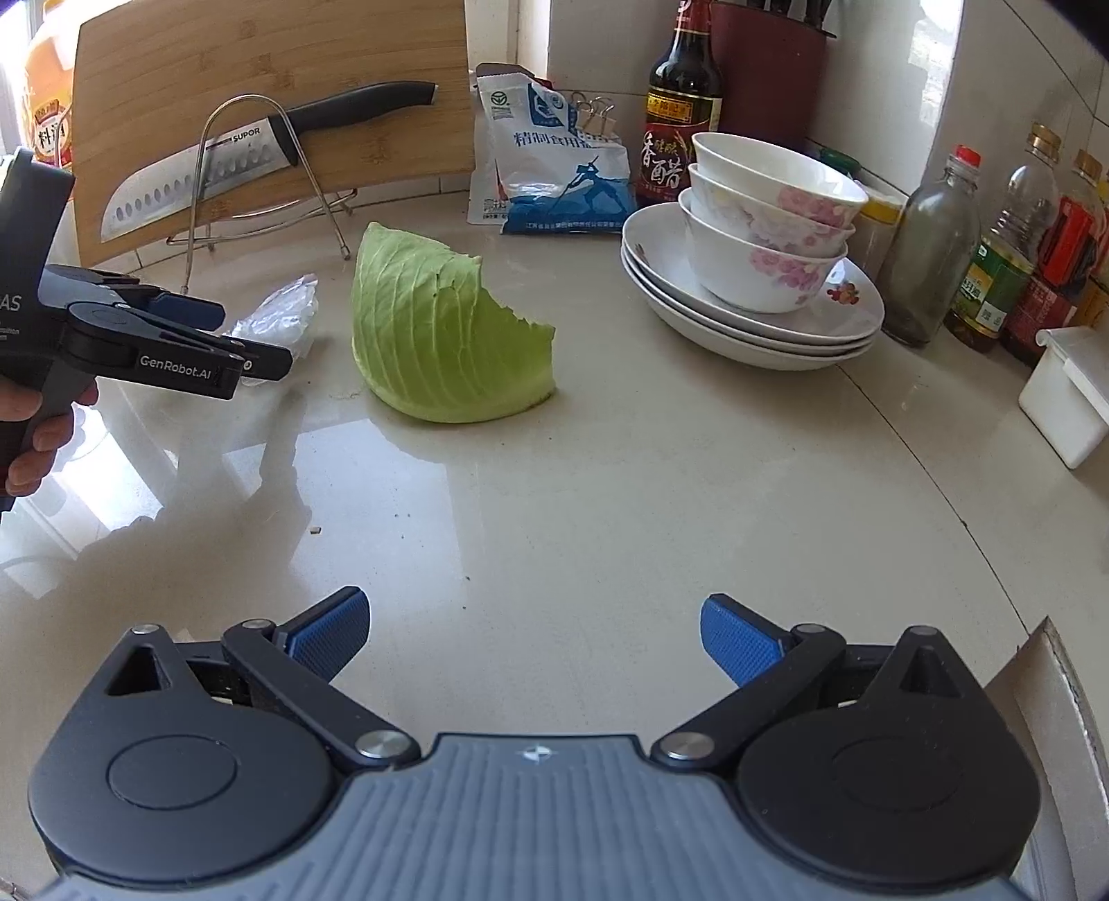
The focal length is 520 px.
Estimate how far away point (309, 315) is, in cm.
25.5
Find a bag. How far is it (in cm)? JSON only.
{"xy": [278, 312], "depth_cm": 24.6}
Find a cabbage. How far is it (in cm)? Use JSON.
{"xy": [444, 333], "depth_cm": 22.3}
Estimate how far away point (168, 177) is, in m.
0.274
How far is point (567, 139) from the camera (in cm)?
36.9
